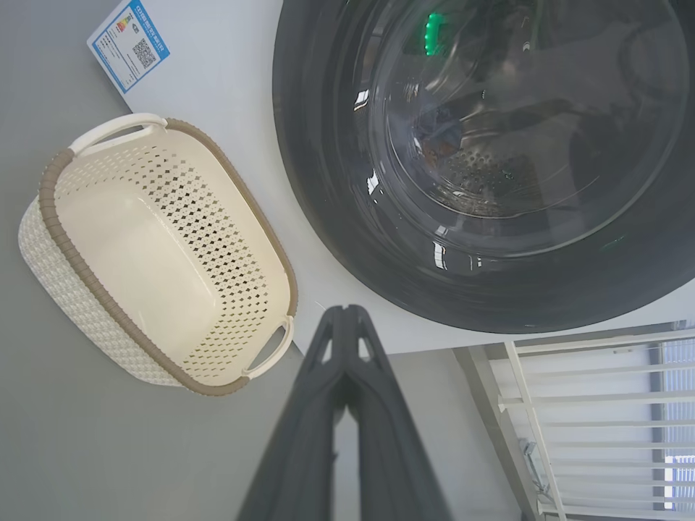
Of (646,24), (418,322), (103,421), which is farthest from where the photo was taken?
(418,322)

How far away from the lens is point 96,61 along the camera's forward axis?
46.5 cm

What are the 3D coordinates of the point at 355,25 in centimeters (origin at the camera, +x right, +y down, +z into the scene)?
(0.8, -21.6, 31.2)

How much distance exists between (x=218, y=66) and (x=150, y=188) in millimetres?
183

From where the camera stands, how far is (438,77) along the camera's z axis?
37.0cm

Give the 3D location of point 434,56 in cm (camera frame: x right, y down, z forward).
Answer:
(9.1, -21.3, 35.5)

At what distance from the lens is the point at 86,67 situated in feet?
1.48

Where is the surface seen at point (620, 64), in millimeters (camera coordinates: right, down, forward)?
(255, -183, 306)

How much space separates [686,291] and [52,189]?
636mm

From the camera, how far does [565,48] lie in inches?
12.67

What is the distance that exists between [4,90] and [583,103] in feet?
2.04

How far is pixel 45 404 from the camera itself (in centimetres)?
34.6

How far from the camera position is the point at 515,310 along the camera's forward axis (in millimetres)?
412

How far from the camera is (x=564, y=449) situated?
1502 mm

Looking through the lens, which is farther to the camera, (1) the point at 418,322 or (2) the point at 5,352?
(1) the point at 418,322

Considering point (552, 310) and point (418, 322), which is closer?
point (552, 310)

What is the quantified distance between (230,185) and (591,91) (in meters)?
0.42

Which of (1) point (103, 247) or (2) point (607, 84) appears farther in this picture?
(1) point (103, 247)

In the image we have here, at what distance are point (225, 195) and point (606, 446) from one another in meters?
1.78

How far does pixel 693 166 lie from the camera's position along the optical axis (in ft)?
0.95

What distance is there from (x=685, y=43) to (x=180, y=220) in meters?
0.58

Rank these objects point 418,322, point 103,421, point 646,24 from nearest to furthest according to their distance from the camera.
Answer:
point 646,24 < point 103,421 < point 418,322

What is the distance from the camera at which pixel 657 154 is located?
31.5 centimetres
